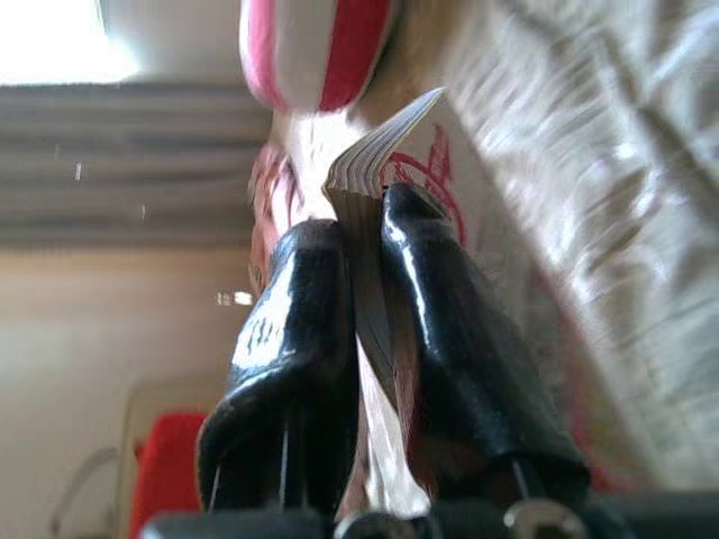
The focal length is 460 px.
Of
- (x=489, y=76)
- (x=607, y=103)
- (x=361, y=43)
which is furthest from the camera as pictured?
(x=361, y=43)

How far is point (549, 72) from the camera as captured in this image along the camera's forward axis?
359mm

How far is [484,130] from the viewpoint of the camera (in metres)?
0.448

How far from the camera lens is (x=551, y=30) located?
1.179 ft

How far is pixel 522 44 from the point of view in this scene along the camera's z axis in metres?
0.393

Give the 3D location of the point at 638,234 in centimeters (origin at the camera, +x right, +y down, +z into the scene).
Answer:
(17.8, -1.9, 27.5)

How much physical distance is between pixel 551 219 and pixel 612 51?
0.122m

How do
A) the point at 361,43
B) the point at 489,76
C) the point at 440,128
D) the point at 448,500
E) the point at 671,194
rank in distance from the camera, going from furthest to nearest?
the point at 361,43 > the point at 489,76 > the point at 671,194 > the point at 440,128 > the point at 448,500

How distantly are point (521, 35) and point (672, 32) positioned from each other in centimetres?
15.4

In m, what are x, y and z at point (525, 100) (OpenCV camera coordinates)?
(0.151, -0.143, 0.388)

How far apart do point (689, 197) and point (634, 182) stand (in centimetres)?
3.7

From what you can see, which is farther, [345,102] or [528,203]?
[345,102]

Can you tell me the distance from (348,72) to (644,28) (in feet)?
1.222

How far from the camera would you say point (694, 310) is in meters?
0.242

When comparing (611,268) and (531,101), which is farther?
(531,101)

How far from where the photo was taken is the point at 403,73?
61.2 centimetres

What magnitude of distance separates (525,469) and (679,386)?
0.814 feet

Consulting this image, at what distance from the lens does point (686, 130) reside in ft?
0.821

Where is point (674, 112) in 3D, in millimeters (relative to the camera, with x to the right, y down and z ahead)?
(188, -88, 258)

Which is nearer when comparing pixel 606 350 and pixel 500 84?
pixel 606 350

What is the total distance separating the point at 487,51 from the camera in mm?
445

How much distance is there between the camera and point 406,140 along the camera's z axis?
132mm
